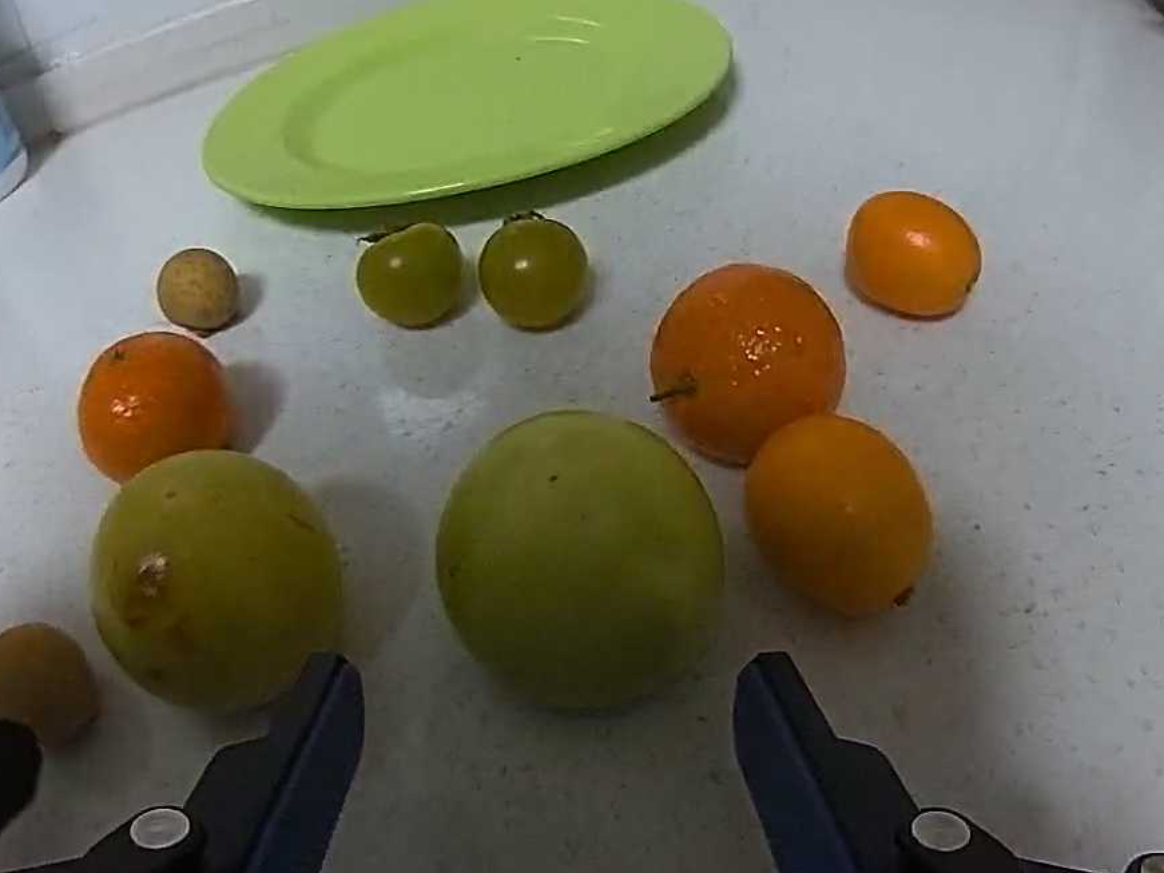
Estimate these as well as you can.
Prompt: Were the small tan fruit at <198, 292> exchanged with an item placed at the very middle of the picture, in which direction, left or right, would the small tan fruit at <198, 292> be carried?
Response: right

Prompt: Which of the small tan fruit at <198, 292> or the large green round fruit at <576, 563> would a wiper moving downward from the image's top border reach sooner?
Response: the small tan fruit

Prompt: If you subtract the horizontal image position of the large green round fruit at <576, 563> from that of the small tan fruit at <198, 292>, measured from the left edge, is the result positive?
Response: no

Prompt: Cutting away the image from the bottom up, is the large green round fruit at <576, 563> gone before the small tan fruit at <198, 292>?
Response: yes

